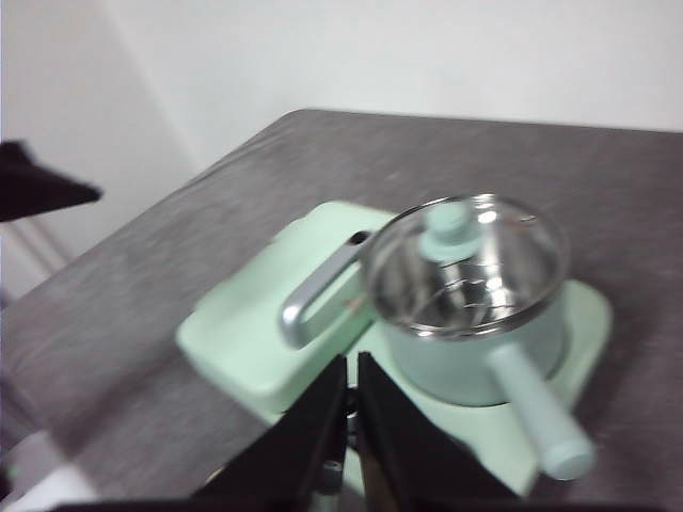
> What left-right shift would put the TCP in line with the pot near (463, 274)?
right: 95mm
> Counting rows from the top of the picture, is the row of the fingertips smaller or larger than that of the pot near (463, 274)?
larger
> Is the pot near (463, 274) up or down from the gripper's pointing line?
down
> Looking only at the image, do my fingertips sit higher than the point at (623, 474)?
yes
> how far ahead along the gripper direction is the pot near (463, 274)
265mm
